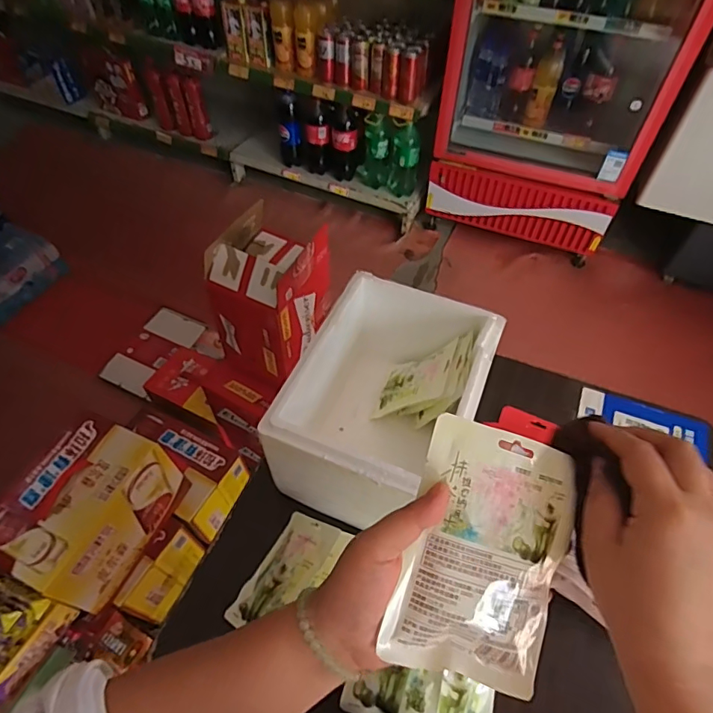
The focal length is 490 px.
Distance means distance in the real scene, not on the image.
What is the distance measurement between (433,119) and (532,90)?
33.0 cm

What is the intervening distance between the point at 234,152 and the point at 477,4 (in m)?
1.119

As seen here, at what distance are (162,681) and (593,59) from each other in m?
1.847

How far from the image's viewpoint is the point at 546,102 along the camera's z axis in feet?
5.373

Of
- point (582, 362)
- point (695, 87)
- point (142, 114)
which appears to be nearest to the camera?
point (695, 87)

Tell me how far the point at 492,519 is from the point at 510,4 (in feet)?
5.552

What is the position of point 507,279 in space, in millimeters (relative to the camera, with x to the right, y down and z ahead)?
(575, -290, 1851)

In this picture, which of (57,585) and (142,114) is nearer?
(57,585)

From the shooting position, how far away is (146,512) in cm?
87.7

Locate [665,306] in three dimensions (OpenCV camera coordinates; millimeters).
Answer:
(1070, -174, 1681)

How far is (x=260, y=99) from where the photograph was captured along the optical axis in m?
1.964

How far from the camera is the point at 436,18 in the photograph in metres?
1.605

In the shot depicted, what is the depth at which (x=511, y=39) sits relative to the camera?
1572mm

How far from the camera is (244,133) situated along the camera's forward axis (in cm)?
208.5

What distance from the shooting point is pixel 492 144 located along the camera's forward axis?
174.7 cm

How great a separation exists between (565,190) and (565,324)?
1.515 ft

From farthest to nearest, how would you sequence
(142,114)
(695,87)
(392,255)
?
(142,114)
(392,255)
(695,87)

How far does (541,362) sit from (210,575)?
59.26 inches

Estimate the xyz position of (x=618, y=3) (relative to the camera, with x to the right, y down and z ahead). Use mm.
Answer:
(734, -987, 1383)

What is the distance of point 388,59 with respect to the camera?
161.5 cm

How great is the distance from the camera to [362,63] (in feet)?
5.459

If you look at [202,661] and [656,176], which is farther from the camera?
[656,176]

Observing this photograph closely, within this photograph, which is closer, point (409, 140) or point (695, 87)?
point (695, 87)
